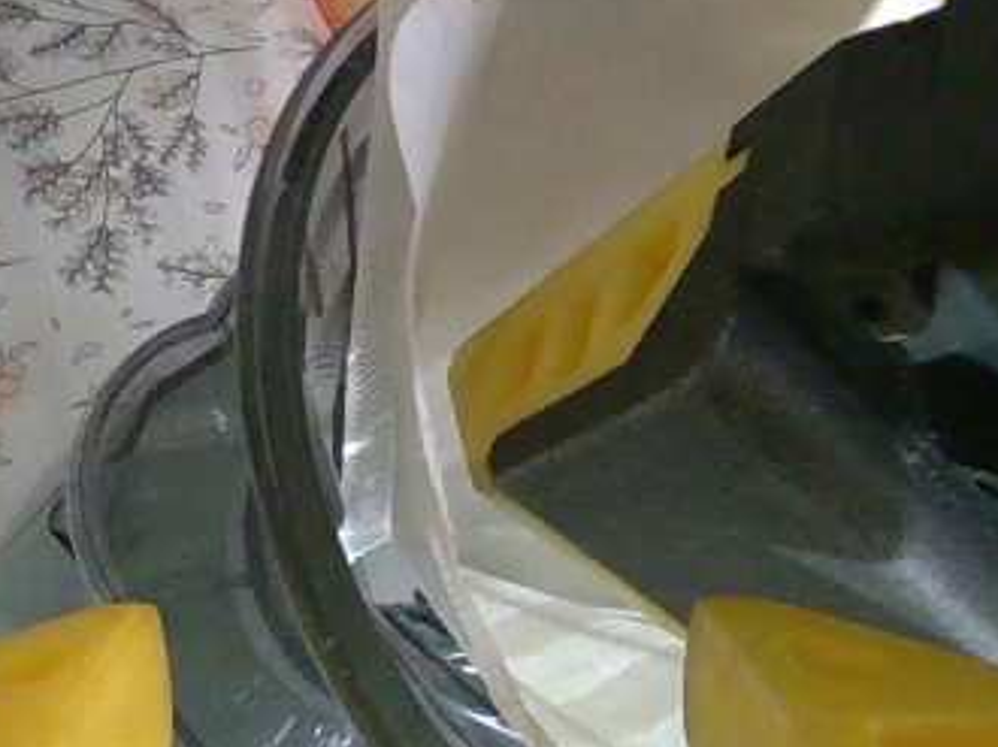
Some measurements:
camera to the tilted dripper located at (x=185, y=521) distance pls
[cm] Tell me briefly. About 16 centimetres from the camera.
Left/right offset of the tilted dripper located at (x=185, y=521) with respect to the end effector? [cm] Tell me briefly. For the tilted dripper located at (x=185, y=521): 3 centimetres left.
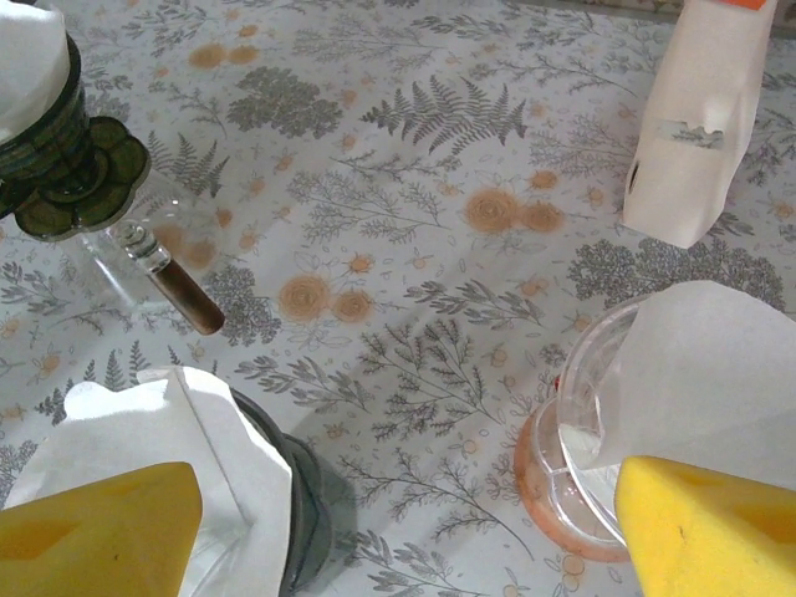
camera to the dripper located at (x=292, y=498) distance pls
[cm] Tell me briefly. About 16 centimetres from the camera.
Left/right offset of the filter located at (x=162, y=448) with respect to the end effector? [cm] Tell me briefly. For the filter located at (x=162, y=448): 10 centimetres left.
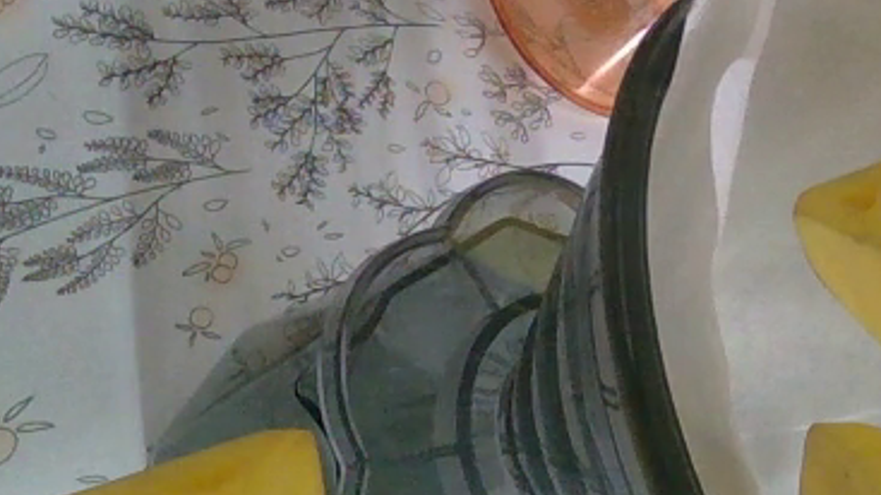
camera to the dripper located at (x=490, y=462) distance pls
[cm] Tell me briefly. About 15 centimetres from the camera.
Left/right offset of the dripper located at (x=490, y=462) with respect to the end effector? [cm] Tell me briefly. For the dripper located at (x=490, y=462): 1 centimetre left.
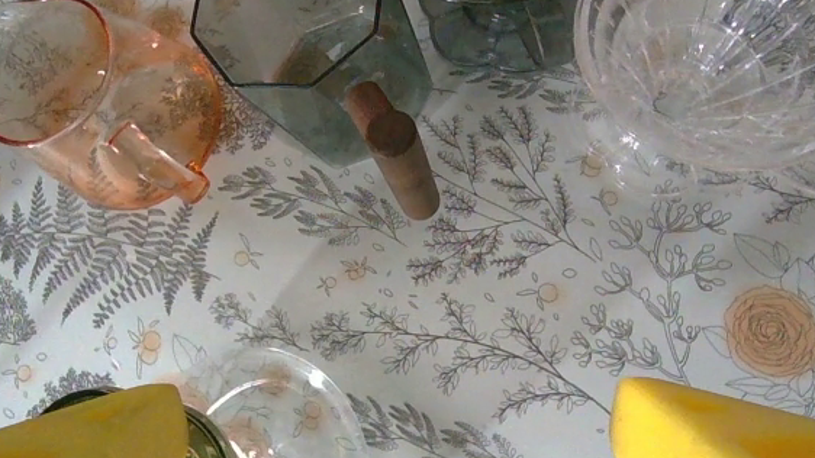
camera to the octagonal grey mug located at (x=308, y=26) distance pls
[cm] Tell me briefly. About 31 centimetres from the camera.
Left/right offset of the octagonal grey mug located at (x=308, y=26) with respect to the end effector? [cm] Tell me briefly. For the octagonal grey mug located at (x=308, y=26): 4 centimetres left.
